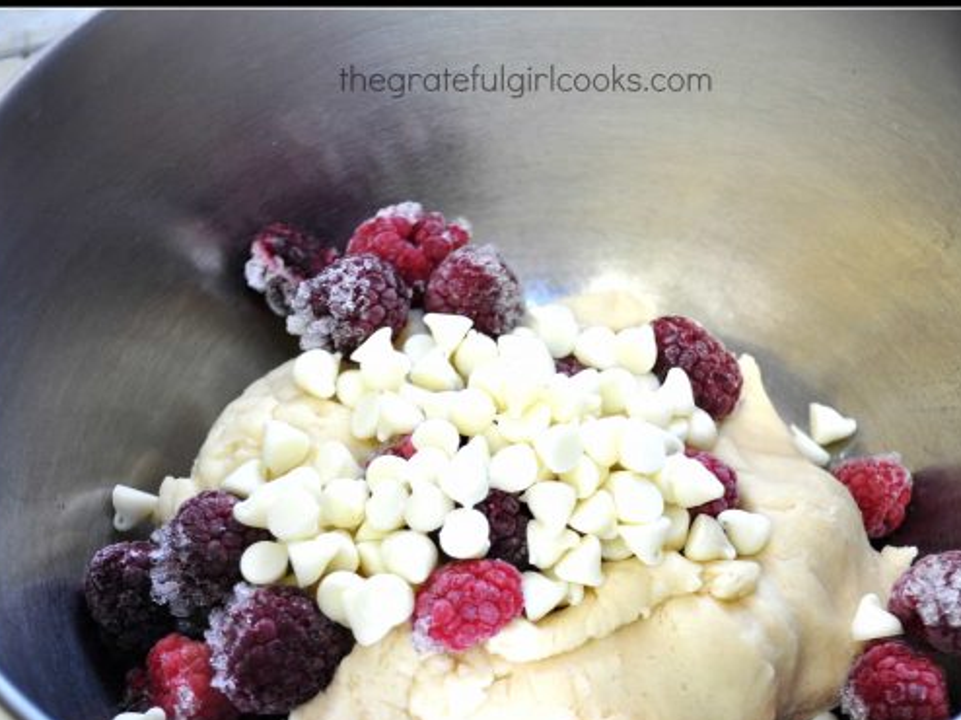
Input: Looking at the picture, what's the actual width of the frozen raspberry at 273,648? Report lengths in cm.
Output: 2.1 cm
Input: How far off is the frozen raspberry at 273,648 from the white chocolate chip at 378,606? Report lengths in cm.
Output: 1.6 cm
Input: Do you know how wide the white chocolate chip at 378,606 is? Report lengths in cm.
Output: 0.8 cm
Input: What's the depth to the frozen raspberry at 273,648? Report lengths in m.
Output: 0.270 m
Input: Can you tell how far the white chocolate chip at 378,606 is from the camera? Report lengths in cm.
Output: 27.2 cm
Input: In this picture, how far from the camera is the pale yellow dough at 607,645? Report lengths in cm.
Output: 27.9 cm
